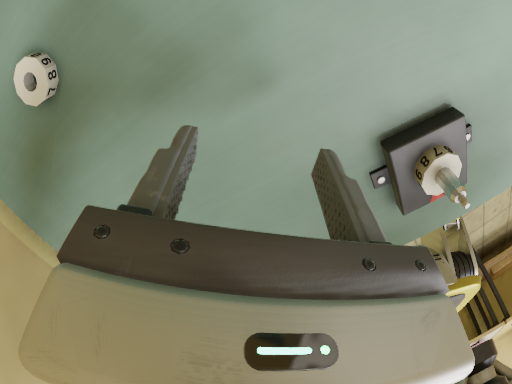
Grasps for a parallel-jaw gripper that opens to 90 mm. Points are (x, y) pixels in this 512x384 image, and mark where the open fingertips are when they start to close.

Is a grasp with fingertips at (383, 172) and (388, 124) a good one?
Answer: No

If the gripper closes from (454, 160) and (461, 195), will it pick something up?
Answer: Yes

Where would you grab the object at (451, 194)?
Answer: [[429, 209], [470, 159]]

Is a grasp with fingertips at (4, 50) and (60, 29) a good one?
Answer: No

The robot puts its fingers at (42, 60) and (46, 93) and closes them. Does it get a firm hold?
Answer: No

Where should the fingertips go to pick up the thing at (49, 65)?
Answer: [[28, 45], [49, 109]]

